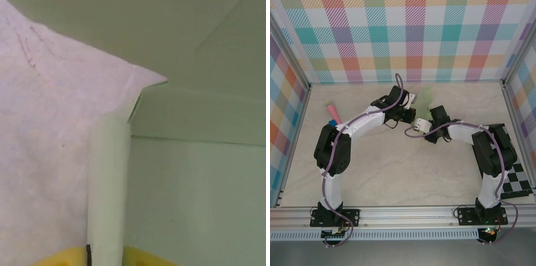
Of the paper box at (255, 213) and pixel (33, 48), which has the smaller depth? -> pixel (33, 48)
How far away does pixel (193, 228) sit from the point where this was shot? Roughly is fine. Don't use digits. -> twelve centimetres
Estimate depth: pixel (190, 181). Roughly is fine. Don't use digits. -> twelve centimetres
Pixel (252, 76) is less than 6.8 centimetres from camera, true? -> no
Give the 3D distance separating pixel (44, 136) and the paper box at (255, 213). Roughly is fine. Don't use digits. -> seven centimetres
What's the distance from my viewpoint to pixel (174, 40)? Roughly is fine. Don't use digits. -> twelve centimetres
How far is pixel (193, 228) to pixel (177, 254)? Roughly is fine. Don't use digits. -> one centimetre
